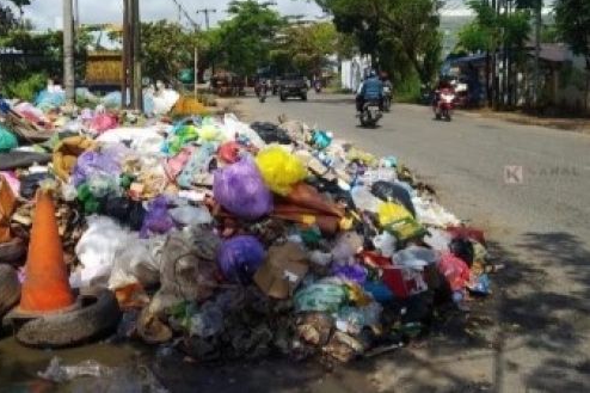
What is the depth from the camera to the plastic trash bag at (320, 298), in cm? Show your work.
Edges: (294, 295), (347, 296)
Actual span across the view: about 35.8 cm
Span in pixels = sqrt((347 - 294)^2 + (296 - 295)^2) = 53 px
Focal length: about 800 px
Depth = focal length * actual span / span in pixels = 800 * 35.8 / 53 = 540.4 cm
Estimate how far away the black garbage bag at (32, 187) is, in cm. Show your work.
Edges: (18, 178), (53, 178)
Actual span across the view: about 32.7 cm
Span in pixels = 53 - 18 = 35 px
Depth = focal length * actual span / span in pixels = 800 * 32.7 / 35 = 747.4 cm
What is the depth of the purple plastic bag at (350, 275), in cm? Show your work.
Edges: (335, 267), (367, 278)
Actual span across the view: about 24.9 cm
Span in pixels = sqrt((367 - 335)^2 + (278 - 267)^2) = 34 px
Depth = focal length * actual span / span in pixels = 800 * 24.9 / 34 = 585.9 cm
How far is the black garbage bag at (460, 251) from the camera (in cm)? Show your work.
Edges: (451, 240), (473, 257)
Actual span across the view: about 23.3 cm
Span in pixels = sqrt((473 - 451)^2 + (257 - 240)^2) = 28 px
Depth = focal length * actual span / span in pixels = 800 * 23.3 / 28 = 665.7 cm
